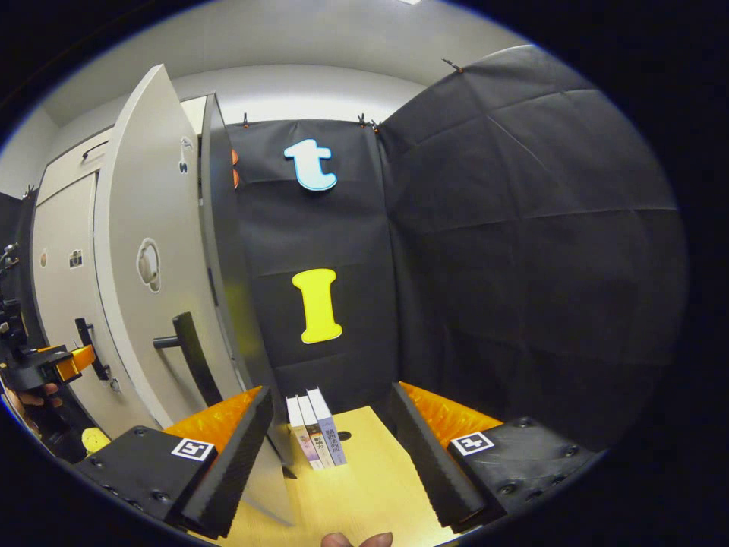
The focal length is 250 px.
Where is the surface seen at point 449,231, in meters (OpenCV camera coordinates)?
(0.161, -0.088, 0.431)

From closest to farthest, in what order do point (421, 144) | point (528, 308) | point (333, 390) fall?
point (528, 308)
point (421, 144)
point (333, 390)

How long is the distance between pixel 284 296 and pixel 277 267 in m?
0.074

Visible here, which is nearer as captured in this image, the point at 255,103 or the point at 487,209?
the point at 487,209

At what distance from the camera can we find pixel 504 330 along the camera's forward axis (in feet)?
1.143

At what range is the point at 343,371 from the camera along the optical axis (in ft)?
1.851

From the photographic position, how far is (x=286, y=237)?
506 millimetres

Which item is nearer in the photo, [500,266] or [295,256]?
[500,266]

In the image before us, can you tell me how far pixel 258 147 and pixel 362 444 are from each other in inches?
29.96

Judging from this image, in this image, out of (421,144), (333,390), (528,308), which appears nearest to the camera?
(528,308)

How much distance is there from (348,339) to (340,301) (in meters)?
0.109

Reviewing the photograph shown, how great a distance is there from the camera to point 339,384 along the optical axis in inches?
21.99

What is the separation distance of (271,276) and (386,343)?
0.344 meters

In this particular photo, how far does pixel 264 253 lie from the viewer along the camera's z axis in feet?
1.575

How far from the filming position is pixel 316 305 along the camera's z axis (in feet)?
1.750

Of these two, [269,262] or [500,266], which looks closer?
[500,266]

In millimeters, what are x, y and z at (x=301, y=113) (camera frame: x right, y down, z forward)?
(-151, -511, 528)

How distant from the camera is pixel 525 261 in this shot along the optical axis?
0.994 ft

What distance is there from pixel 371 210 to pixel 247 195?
296mm

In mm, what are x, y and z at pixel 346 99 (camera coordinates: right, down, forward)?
(-26, -619, 582)

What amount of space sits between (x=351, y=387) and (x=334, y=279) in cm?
32.8

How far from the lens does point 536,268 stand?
28.6 centimetres

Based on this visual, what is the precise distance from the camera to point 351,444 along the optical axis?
0.351 metres
